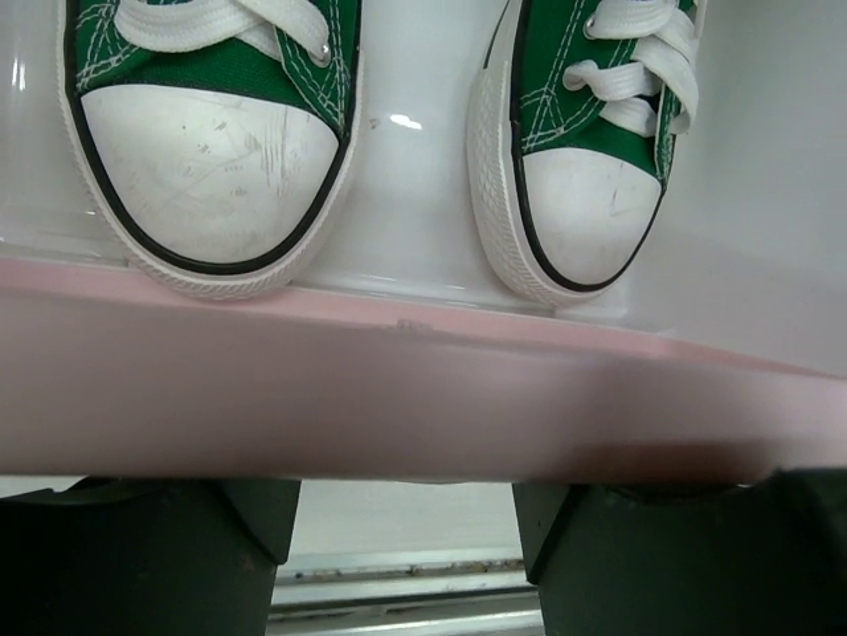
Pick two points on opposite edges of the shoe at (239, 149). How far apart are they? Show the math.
Real span ≈ 7.7 cm
Edges: (73, 149), (355, 149)
Span in pixels = 355 - 73 = 282 px
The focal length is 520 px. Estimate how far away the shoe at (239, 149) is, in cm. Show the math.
Distance from the camera = focal length × real span / span in pixels = 520 × 7.7 / 282 = 14.2 cm
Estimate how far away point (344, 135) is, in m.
0.161
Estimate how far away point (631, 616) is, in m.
0.064
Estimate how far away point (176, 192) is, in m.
0.134
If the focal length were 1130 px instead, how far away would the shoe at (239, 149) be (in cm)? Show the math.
Distance from the camera = focal length × real span / span in pixels = 1130 × 7.7 / 282 = 30.9 cm
